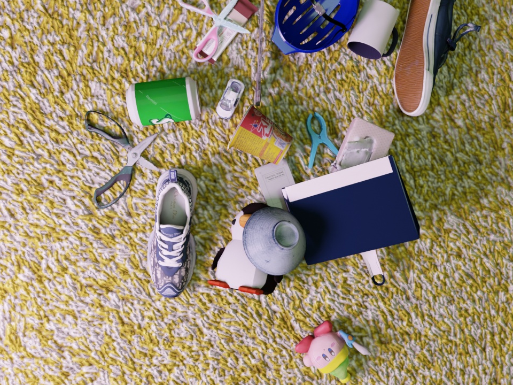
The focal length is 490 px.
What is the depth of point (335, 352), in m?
1.01
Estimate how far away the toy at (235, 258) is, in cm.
102.1
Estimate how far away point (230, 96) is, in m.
1.03
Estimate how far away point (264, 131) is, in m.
0.97
